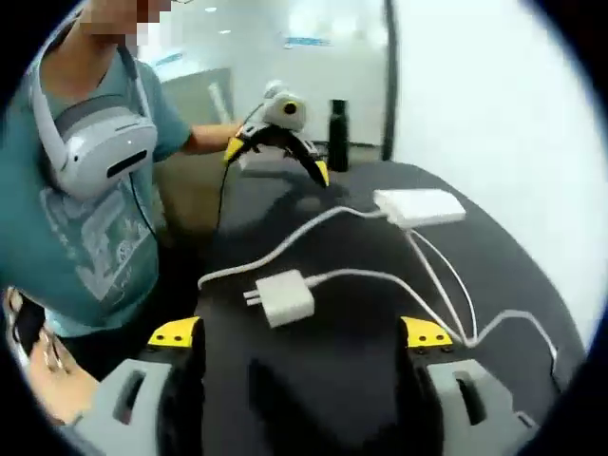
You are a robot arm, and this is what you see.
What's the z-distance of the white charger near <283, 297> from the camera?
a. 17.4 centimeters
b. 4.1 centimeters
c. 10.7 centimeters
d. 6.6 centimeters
a
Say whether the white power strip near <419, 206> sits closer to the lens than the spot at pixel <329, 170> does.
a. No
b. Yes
b
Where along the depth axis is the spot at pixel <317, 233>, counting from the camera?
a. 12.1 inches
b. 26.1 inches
a
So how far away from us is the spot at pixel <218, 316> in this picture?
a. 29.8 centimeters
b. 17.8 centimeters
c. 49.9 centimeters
b
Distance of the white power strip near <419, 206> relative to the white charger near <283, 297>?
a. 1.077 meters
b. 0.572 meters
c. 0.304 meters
c
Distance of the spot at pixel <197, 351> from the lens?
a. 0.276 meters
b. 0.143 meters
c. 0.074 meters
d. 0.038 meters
c
